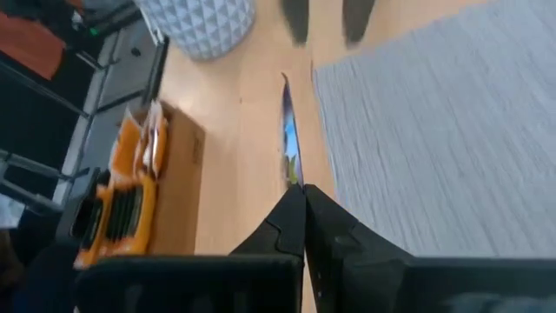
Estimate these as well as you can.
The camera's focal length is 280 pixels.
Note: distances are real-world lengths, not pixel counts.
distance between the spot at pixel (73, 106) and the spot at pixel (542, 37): 2.770 metres
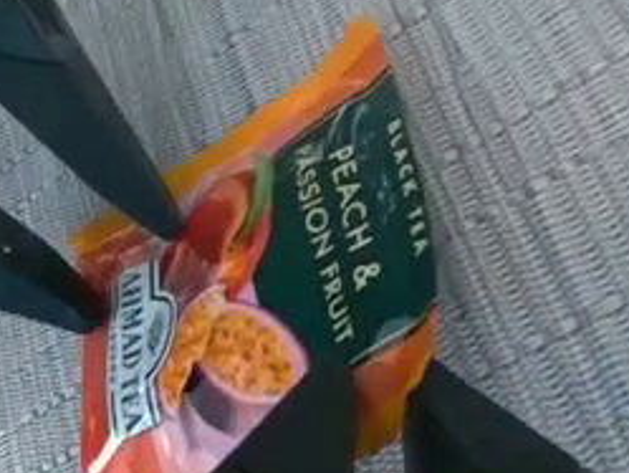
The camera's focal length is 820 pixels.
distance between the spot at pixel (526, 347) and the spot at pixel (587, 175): 0.025 metres
